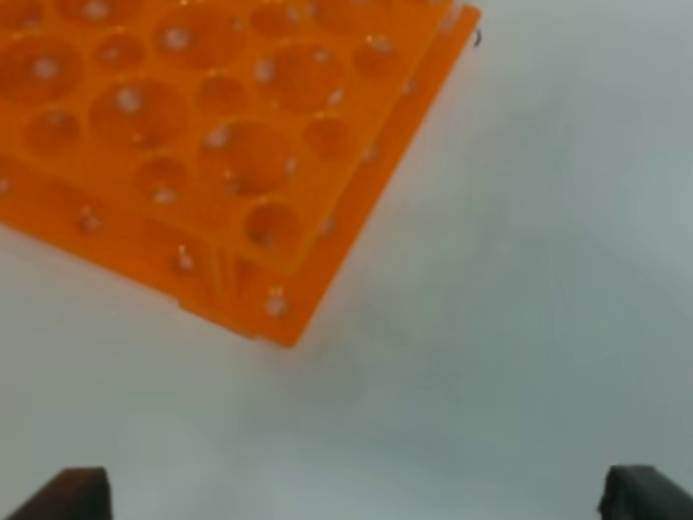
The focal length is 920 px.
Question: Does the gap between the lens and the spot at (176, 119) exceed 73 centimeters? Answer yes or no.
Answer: no

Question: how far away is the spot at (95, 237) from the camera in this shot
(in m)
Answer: 0.304 meters

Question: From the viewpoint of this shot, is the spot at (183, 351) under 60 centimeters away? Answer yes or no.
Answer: yes

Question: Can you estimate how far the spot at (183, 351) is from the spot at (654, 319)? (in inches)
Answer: 6.3 inches

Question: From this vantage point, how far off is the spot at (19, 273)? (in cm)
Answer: 30.6 centimeters

